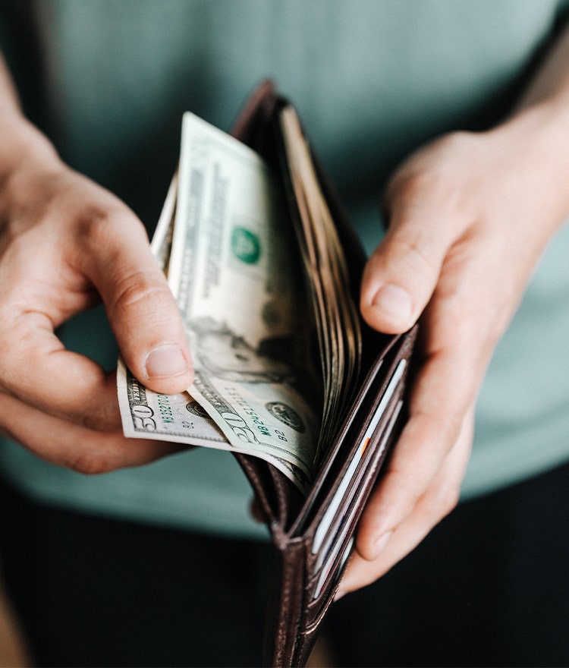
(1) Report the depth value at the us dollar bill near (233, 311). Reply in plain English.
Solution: The depth of the us dollar bill near (233, 311) is 342 millimetres.
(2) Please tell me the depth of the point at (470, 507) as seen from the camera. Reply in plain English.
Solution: By my estimate, the point at (470, 507) is 358 millimetres from the camera.
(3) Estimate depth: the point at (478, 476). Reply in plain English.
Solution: The z-distance from the camera to the point at (478, 476) is 364 millimetres.
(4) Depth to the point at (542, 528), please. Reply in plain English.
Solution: From the lens, the point at (542, 528) is about 332 millimetres away.
